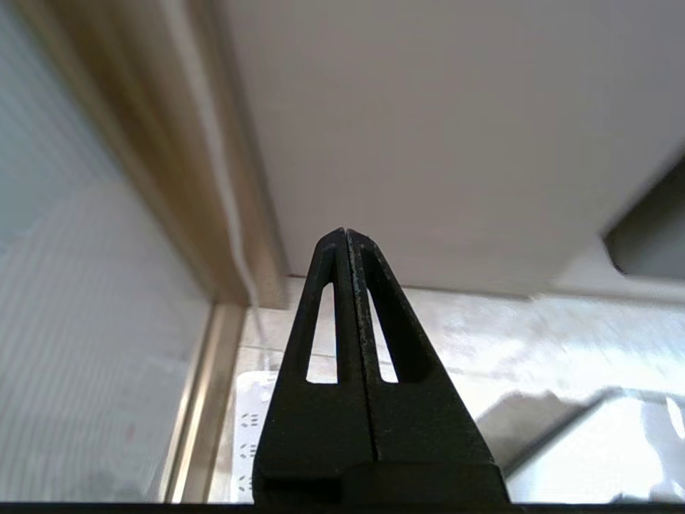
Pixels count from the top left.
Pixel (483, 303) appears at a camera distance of 30.6 inches.
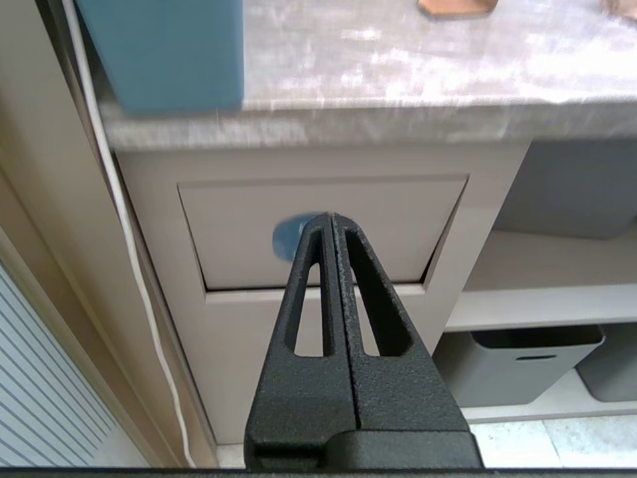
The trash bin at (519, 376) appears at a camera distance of 35.7 inches.
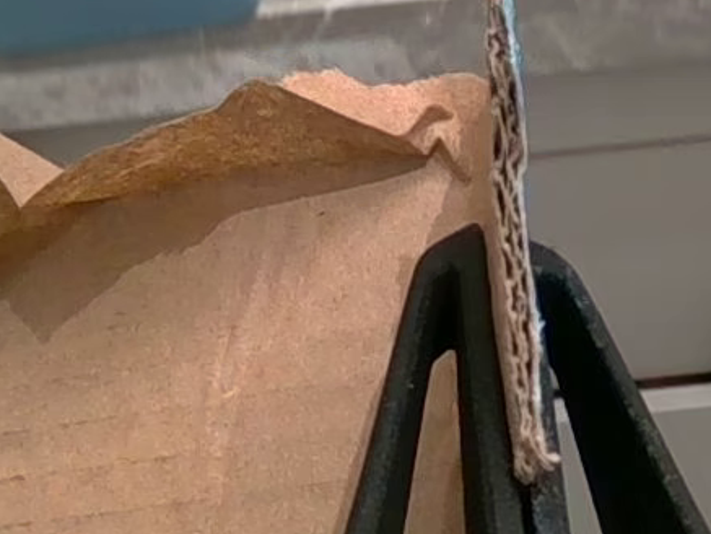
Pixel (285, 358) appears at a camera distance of 5.6 inches.
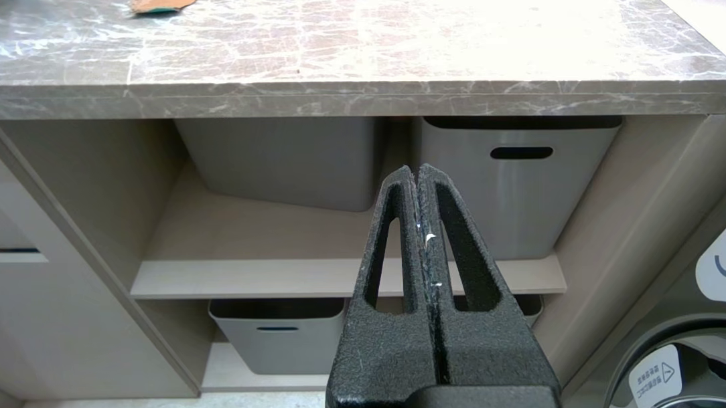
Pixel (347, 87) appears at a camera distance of 14.6 inches.
